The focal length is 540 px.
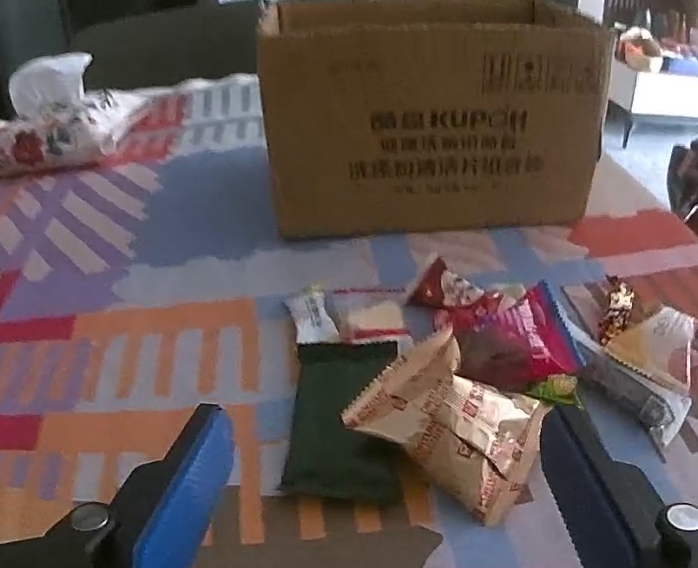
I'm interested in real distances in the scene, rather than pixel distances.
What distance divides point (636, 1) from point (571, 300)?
2.588 meters

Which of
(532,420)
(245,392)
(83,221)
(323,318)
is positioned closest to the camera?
(532,420)

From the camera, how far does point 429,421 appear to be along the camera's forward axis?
21.5 cm

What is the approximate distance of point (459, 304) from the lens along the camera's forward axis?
29.6cm

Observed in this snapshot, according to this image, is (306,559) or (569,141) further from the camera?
(569,141)

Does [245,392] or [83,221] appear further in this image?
[83,221]

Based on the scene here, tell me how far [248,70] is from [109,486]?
0.685m

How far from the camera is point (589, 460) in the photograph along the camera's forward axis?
9.0 centimetres

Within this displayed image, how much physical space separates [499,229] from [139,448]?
283 mm

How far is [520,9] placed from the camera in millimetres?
402

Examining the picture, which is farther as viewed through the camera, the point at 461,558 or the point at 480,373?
the point at 480,373

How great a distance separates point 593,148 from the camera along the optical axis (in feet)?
1.104

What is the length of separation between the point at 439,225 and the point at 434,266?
2.62 inches

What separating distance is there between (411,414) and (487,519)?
57mm

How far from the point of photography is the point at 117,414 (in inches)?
10.40

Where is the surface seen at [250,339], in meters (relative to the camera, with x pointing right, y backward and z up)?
(-0.057, -0.306, -0.032)

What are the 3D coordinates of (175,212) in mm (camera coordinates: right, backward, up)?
(-145, -427, 59)

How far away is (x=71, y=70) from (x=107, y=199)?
0.186 meters

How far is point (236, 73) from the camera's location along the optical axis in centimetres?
76.8

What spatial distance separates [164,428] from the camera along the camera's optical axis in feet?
0.842

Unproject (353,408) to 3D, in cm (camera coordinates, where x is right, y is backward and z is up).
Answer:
(0.2, -22.7, -5.4)

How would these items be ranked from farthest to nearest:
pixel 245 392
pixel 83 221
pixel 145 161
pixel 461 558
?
pixel 145 161 → pixel 83 221 → pixel 245 392 → pixel 461 558

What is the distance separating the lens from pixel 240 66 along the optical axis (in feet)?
2.516
